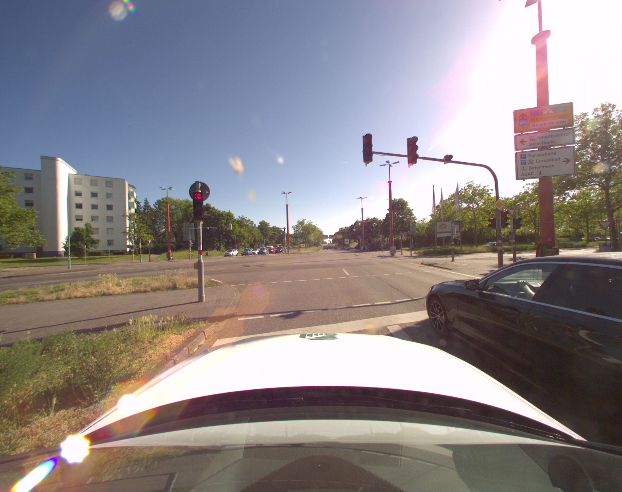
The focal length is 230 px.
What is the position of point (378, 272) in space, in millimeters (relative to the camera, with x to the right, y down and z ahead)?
(3582, 1563, 13135)

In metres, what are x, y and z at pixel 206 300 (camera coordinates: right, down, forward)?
(-3.26, 1.65, 6.94)

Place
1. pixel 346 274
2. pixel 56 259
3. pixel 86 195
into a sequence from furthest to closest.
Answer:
1. pixel 86 195
2. pixel 56 259
3. pixel 346 274

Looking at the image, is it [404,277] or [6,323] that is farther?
[404,277]

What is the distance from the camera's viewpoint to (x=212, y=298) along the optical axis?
23.7 feet

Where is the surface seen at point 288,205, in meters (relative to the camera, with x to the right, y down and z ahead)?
(-5.62, -7.96, 48.42)

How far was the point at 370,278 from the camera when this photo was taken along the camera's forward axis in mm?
11086

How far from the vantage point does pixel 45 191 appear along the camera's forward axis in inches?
1861

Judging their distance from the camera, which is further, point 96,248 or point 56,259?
point 96,248

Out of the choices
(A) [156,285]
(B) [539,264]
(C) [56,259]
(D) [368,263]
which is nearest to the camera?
(B) [539,264]

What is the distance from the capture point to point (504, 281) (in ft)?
9.62

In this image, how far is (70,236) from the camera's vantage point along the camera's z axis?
170 feet

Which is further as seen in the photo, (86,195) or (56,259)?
(86,195)

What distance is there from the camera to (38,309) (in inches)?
260

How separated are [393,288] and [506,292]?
18.5 feet

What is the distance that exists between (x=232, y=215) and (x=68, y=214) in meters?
34.5

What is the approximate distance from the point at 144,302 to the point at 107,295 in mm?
2715

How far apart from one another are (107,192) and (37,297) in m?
63.5

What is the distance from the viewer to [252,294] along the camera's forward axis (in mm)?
7794

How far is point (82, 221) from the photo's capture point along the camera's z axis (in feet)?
174

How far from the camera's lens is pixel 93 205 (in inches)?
2129

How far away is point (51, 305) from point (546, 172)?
18.2m

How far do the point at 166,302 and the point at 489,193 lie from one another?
4118 cm
